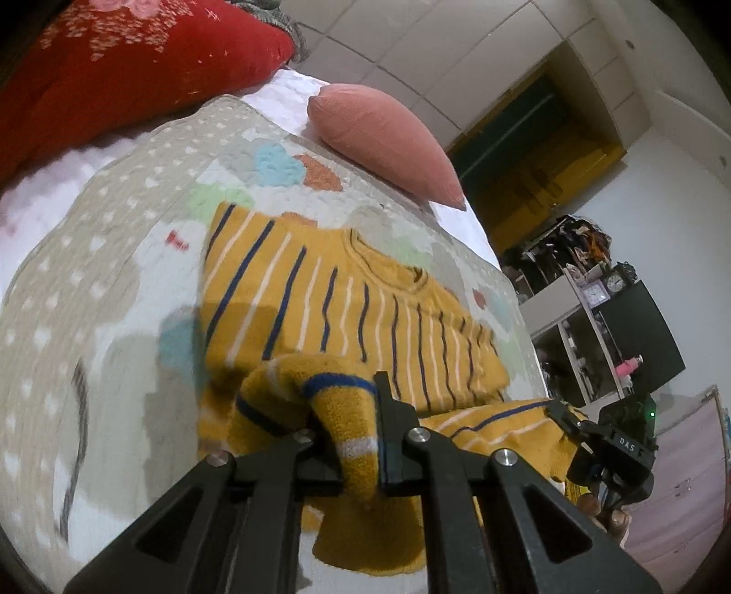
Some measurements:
The camera is separated from the spot at (537, 431) by 0.6 feet.
With the spot at (244, 201) set to zero depth, the spot at (589, 246) sits at 4.4 feet.
The spot at (514, 91) is at a depth of 6.0 feet.
From where the picture was taken, the spot at (436, 120) is about 5.7 feet away.
Measured in 3D, the distance from the spot at (589, 246) to the spot at (555, 378) is 3.5 feet.
The spot at (377, 75) is at a depth of 4.8 feet.
